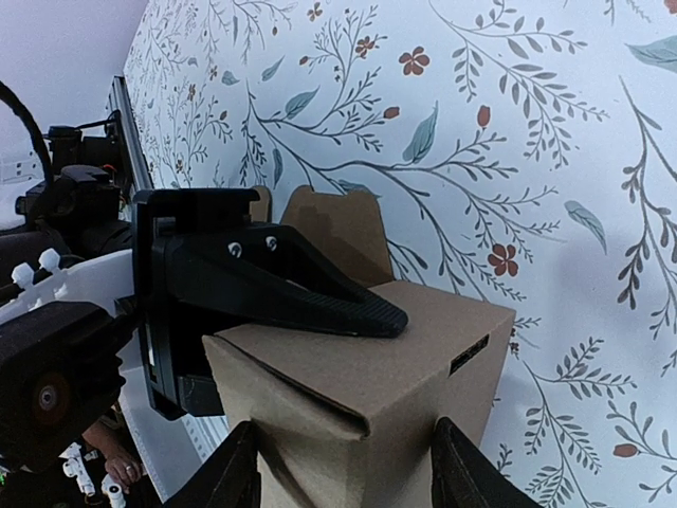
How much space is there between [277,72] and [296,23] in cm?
3.8

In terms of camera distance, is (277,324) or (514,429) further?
(514,429)

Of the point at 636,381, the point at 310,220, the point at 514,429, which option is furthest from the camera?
the point at 310,220

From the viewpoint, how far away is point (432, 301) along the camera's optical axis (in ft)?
0.442

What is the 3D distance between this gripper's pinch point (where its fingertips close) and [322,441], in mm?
28

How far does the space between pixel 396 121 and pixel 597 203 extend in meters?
0.102

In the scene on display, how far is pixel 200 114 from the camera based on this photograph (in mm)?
307

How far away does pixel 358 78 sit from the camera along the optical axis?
18.5 cm

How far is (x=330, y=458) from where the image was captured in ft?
0.223

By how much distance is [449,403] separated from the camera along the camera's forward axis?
0.091 m

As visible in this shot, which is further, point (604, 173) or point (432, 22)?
point (432, 22)

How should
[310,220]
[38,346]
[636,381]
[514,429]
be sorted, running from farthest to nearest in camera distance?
[310,220] > [514,429] > [636,381] > [38,346]

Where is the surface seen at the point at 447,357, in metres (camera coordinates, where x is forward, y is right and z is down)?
(0.089, 0.028, 0.027)

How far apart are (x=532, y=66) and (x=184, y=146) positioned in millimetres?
318

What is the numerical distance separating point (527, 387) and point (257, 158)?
21.9 cm

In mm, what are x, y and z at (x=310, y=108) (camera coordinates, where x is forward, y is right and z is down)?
(210, -18, -88)

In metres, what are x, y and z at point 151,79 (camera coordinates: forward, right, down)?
(0.409, -0.257, -0.235)

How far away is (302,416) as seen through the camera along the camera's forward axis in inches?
2.82

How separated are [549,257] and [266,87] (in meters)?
0.214

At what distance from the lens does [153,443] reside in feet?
1.710

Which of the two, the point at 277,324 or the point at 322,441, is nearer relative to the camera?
the point at 322,441

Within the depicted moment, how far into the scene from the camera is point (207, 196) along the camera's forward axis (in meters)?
0.144

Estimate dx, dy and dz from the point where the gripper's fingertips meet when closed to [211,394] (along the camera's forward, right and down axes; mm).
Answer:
(29, -50, 1)

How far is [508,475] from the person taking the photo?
0.138m

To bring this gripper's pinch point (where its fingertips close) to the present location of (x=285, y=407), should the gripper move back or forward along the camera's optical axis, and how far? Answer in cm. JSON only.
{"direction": "back", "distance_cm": 1.7}

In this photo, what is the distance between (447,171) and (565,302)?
0.250 ft

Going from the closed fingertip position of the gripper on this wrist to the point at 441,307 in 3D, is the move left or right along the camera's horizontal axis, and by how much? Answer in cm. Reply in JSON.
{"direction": "right", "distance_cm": 3.6}
